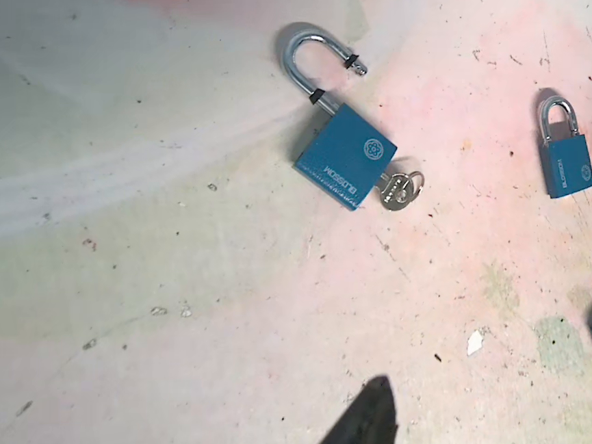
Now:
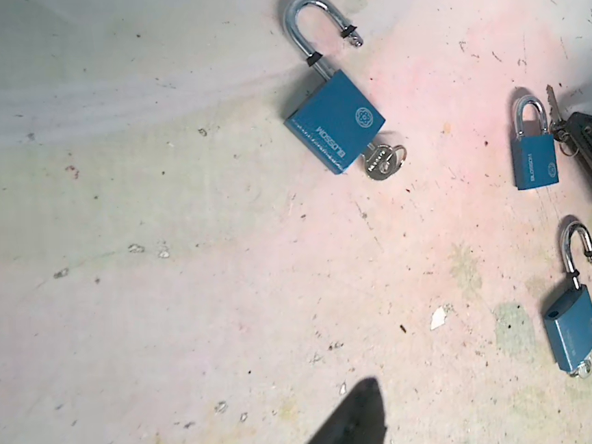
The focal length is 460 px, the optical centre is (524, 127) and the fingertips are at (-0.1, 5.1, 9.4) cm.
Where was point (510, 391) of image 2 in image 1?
[559, 409]
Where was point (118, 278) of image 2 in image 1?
[144, 342]
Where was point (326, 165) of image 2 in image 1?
[340, 203]
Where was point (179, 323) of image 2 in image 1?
[208, 378]
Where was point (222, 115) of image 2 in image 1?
[230, 168]
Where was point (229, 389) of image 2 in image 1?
[264, 438]
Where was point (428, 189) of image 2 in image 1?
[452, 210]
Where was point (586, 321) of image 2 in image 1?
out of view
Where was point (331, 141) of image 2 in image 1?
[341, 179]
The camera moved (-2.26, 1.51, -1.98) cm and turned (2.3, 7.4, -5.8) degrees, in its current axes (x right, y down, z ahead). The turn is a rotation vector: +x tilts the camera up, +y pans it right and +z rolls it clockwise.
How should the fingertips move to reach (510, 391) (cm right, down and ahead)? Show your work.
Same point in image 1: (559, 409)
Lens distortion: small
Without the rotation = (559, 409) rotated by (-2.3, -7.4, 5.8) degrees = (469, 435)
Disparity in y = 435 - 391 = 44 px
Pixels from centre = 435 - 127 = 308 px
Depth = (focal length * move down - pixels from centre * move ahead) / disparity = (460 * 1.51 - 308 * (-1.98)) / 44 = (694.6 - (-609.84)) / 44 = 1304.44 / 44 = 29.6 cm
Right of the camera ≈ -0.8 cm
Down from the camera ≈ 15.8 cm
From the fingertips = (right, down, depth) - fingertips = (-0.8, 15.8, 29.6) - (-0.1, 5.1, 9.4) = (-0.7, 10.7, 20.2) cm
Between the fingers? no
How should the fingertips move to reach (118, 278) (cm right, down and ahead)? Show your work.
Same point in image 1: (144, 342)
Lens distortion: small
Without the rotation = (144, 342) rotated by (-2.3, -7.4, 5.8) degrees = (-3, 347)
Disparity in x = -3 - 118 = -121 px
Pixels from centre = -3 - 524 = -527 px
Depth = (focal length * move right - pixels from centre * move ahead) / disparity = (460 * (-2.26) - (-527) * (-1.98)) / (-121) = (-1039.6 - 1043.46) / (-121) = -2083.06 / (-121) = 17.2 cm
Right of the camera ≈ -15.2 cm
Down from the camera ≈ 5.2 cm
From the fingertips = (right, down, depth) - fingertips = (-15.2, 5.2, 17.2) - (-0.1, 5.1, 9.4) = (-15.1, 0.1, 7.8) cm
Between the fingers? no
